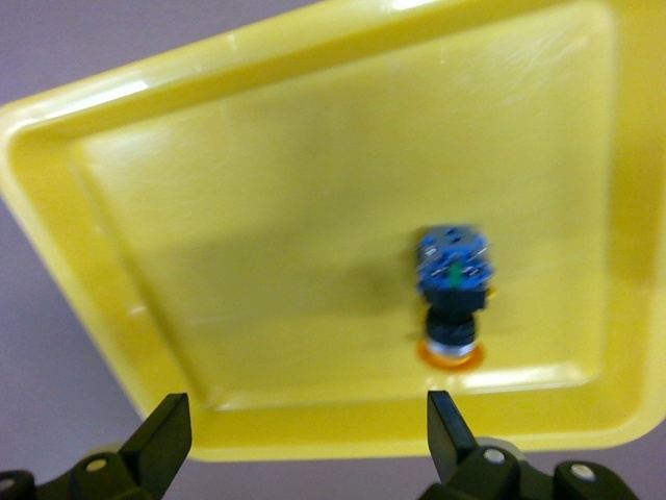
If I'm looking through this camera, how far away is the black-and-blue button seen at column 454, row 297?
0.204 meters
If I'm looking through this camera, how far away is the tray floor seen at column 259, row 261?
0.246 meters
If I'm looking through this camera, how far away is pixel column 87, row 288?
0.247 meters
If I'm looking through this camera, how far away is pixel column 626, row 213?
0.190 meters
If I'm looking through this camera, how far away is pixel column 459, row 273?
0.200 meters
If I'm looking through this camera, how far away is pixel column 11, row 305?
0.298 meters
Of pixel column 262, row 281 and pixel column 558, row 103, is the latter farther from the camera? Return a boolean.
false
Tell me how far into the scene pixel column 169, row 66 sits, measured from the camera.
0.178 meters
